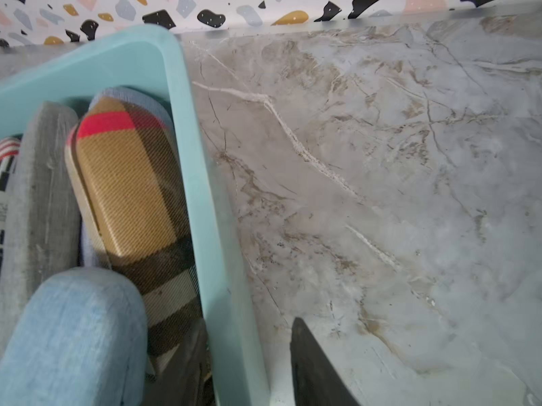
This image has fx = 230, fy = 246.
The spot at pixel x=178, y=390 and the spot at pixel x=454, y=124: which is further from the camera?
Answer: The spot at pixel x=454, y=124
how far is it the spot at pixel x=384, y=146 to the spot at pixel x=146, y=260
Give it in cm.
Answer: 28.7 centimetres
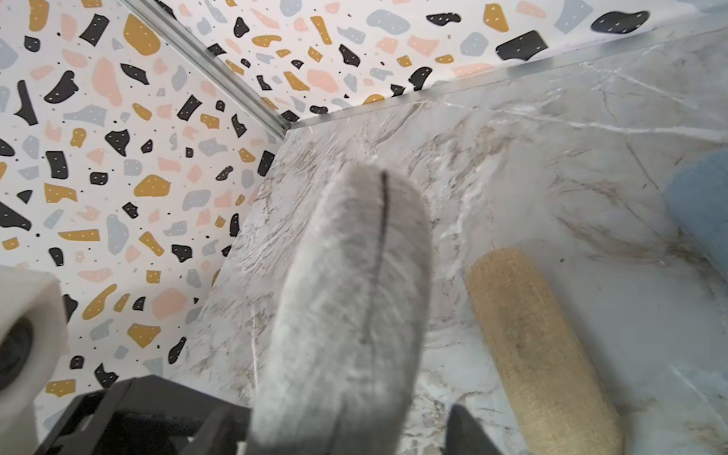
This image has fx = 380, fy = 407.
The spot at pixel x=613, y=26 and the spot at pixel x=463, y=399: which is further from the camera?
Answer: The spot at pixel x=613, y=26
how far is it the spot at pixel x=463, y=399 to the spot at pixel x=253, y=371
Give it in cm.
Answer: 30.0 centimetres
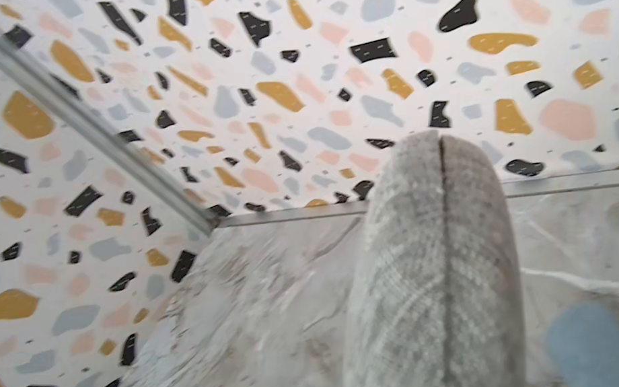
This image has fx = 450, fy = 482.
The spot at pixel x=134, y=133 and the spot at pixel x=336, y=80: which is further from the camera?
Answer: The spot at pixel x=134, y=133
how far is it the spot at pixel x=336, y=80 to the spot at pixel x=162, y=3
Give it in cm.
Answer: 21.3 centimetres
